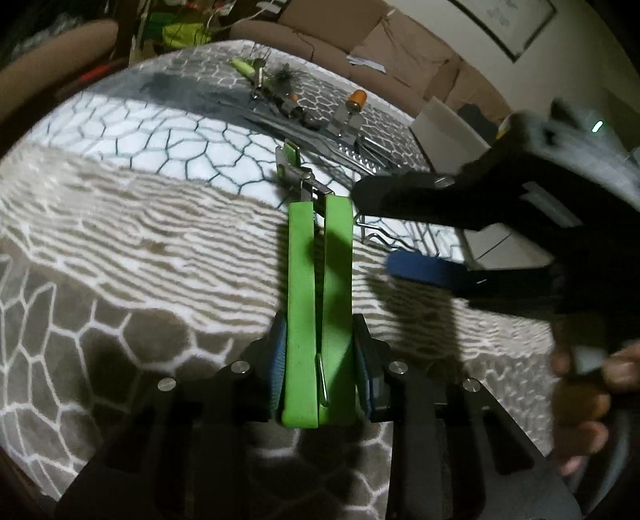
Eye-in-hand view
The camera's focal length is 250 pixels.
**Give the depth of the white box at pixel (444, 124) relative to the camera.
(A) 0.415 metres
(B) 0.849 metres
(C) 1.738 metres**
A

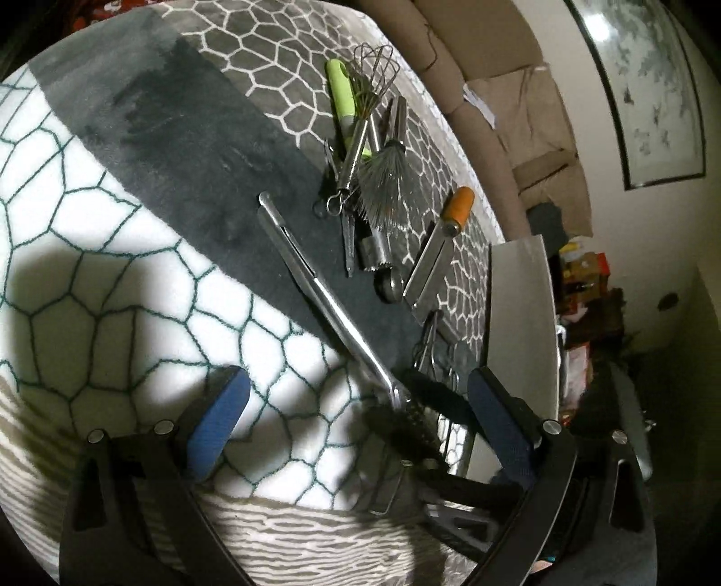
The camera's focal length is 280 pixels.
**Give the depth of the spot at pixel (390, 80) relative to the camera.
(A) 0.480 metres
(B) 0.156 metres
(C) 0.089 metres
(D) 0.274 metres**
D

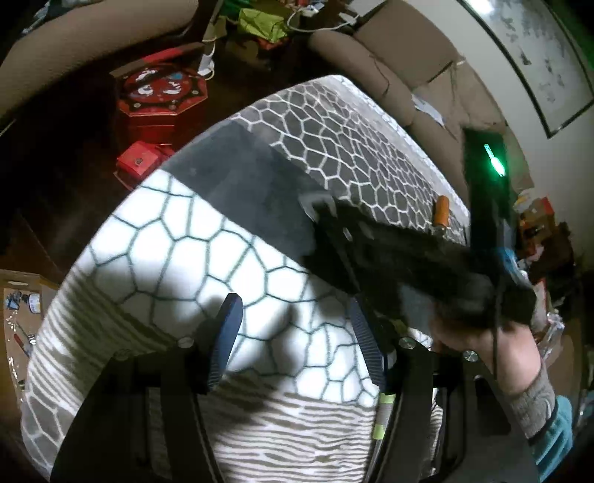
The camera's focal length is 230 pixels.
**Give the depth of the orange-handled knife at pixel (441, 215) relative to the camera.
(A) 0.499 metres
(B) 1.023 metres
(C) 0.349 metres
(D) 0.714 metres**
C

